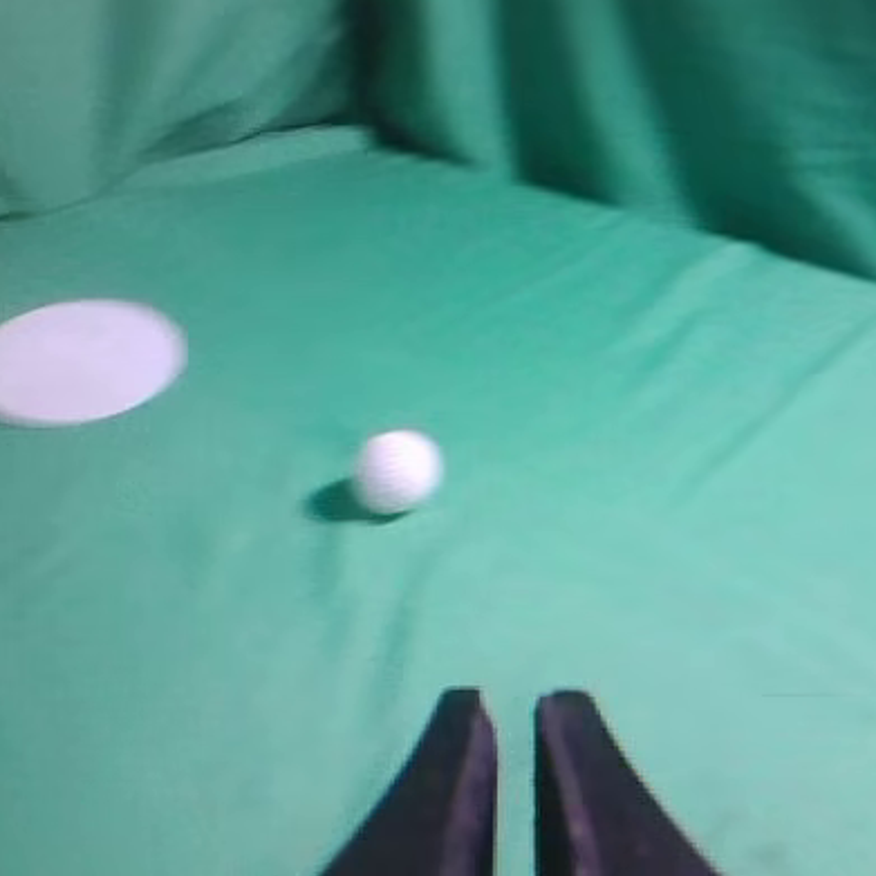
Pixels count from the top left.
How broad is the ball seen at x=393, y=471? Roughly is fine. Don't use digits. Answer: four centimetres
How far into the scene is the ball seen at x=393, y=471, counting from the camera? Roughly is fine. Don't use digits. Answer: fifty-four centimetres
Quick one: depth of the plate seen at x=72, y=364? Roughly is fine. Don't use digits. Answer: sixty-seven centimetres
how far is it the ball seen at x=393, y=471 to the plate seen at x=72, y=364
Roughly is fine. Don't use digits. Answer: twenty-six centimetres
